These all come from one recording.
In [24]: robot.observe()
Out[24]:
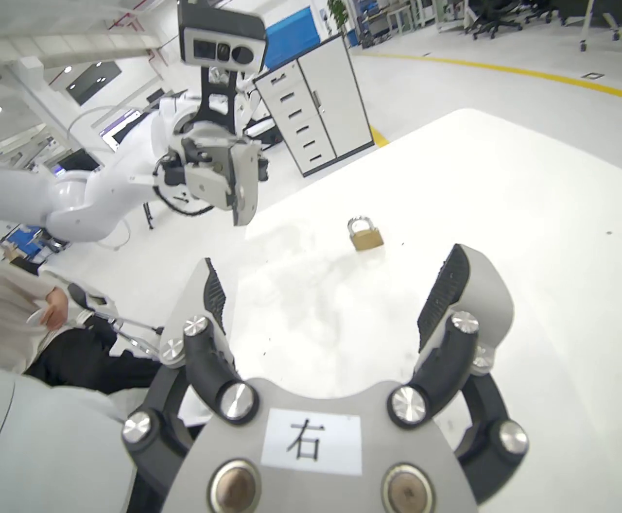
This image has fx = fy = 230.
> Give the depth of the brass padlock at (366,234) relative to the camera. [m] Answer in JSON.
{"value_m": 0.344}
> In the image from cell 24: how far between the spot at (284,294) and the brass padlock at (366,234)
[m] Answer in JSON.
{"value_m": 0.165}
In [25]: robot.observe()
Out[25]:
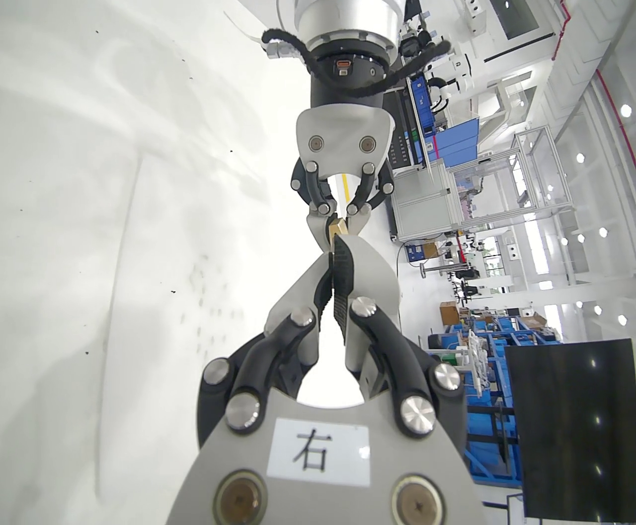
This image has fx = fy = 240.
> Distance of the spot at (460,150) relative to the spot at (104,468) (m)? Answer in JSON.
{"value_m": 7.313}
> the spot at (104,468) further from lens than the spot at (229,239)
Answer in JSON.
{"value": false}
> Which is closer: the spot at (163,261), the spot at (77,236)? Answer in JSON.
{"value": "spot at (77,236)"}
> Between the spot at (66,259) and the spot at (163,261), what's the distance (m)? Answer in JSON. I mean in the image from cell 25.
{"value_m": 0.073}
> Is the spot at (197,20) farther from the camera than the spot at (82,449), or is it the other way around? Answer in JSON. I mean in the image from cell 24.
{"value": "spot at (82,449)"}
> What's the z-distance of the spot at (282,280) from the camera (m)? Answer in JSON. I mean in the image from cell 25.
{"value_m": 0.357}
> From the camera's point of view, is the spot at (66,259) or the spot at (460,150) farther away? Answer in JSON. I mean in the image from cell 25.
{"value": "spot at (460,150)"}
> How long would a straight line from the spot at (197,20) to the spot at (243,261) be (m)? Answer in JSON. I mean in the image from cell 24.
{"value_m": 0.417}
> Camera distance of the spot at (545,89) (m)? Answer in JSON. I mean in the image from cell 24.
{"value_m": 1.541}
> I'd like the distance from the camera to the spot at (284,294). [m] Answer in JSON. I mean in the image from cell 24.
{"value_m": 0.384}
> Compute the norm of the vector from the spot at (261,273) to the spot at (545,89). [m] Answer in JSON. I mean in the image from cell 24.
{"value_m": 2.427}
